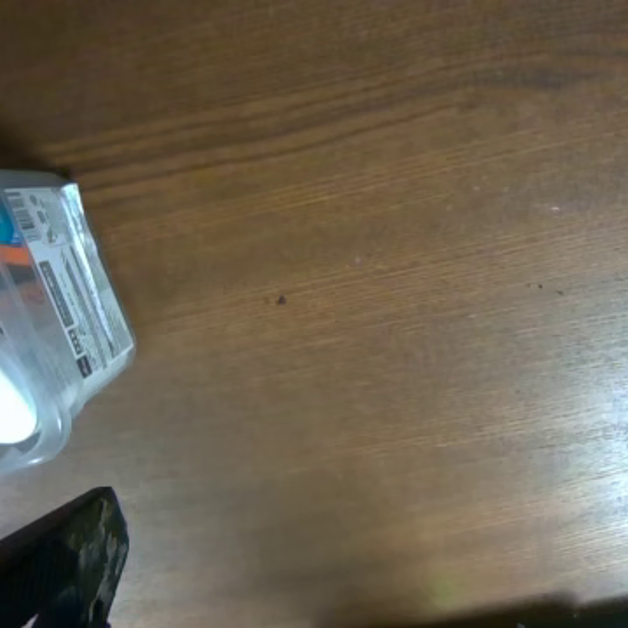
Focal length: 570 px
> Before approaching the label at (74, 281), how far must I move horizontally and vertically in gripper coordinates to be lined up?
Left by 149mm; down by 27mm.
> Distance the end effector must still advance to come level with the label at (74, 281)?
176mm.
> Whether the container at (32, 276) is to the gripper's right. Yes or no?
No.
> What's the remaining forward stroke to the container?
148mm.
